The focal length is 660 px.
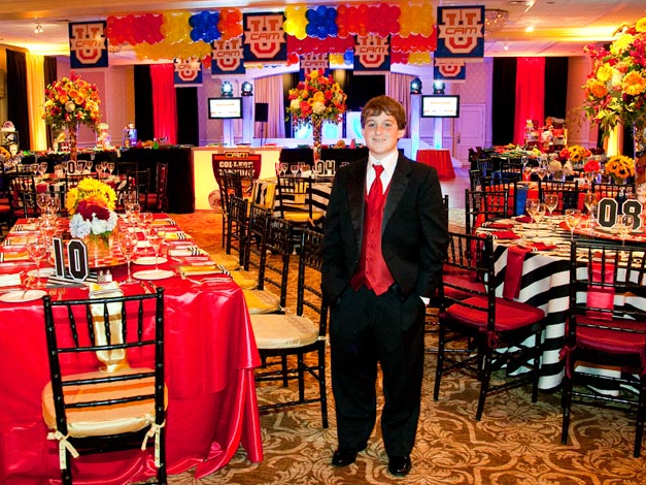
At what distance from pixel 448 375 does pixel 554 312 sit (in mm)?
902

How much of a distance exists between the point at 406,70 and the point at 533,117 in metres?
4.34

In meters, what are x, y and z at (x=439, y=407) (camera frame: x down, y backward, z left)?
(0.97, -3.96, -0.68)

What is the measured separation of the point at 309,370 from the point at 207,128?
17.6m

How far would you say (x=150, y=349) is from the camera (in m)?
3.08

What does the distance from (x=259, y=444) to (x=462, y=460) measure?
1.00m

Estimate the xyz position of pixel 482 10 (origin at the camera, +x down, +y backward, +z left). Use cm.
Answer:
(-328, -936, -225)

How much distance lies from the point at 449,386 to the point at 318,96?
6025 mm

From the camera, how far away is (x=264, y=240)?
158 inches

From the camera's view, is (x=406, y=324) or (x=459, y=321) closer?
(x=406, y=324)

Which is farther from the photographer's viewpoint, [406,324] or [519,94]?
[519,94]

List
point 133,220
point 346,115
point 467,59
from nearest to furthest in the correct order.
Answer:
point 133,220, point 467,59, point 346,115

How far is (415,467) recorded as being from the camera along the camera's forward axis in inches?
127

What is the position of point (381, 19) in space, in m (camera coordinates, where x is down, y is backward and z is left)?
(-3.19, -9.39, -0.84)

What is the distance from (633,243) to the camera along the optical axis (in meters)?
4.22

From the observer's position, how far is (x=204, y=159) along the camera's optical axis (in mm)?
11744

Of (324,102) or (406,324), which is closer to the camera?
(406,324)

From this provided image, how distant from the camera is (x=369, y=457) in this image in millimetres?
3306

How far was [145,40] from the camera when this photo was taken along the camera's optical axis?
972cm

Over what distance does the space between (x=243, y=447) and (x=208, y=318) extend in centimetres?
78

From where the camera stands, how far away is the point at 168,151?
1141 cm

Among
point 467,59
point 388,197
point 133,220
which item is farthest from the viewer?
point 467,59

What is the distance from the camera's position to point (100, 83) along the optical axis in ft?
63.9
